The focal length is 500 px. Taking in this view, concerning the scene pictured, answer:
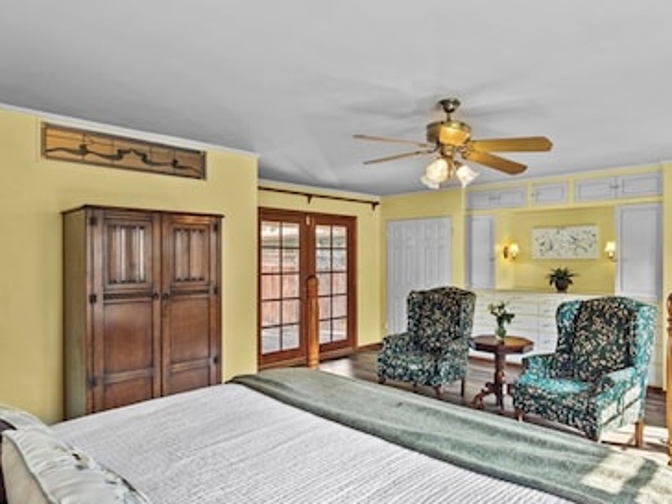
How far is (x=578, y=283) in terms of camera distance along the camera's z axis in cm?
560

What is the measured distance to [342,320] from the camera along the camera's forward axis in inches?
270

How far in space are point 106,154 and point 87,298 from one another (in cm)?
116

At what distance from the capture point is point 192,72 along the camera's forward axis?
2696mm

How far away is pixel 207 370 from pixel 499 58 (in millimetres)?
3018

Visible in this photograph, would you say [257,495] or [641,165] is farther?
[641,165]

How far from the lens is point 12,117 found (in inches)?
137

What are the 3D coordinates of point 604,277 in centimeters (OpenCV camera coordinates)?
(307, 29, 538)

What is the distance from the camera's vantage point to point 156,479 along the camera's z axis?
1547 mm

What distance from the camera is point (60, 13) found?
2.10 meters

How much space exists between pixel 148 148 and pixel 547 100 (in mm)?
2996

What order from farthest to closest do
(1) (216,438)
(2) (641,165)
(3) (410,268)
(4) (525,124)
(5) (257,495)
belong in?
(3) (410,268)
(2) (641,165)
(4) (525,124)
(1) (216,438)
(5) (257,495)

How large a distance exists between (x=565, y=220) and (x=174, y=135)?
14.3ft

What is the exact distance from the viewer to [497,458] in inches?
61.1

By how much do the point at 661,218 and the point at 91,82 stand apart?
4783mm

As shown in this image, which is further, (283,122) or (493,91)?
(283,122)

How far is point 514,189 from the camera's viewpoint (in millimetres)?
5648

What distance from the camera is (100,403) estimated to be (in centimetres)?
342

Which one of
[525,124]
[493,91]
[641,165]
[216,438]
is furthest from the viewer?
[641,165]

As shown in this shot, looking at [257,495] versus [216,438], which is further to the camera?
[216,438]

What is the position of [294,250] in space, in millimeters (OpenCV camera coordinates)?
(-492, -23, 6364)

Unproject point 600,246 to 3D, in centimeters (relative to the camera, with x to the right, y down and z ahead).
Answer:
(303, -6, 540)

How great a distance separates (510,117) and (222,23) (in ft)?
6.41
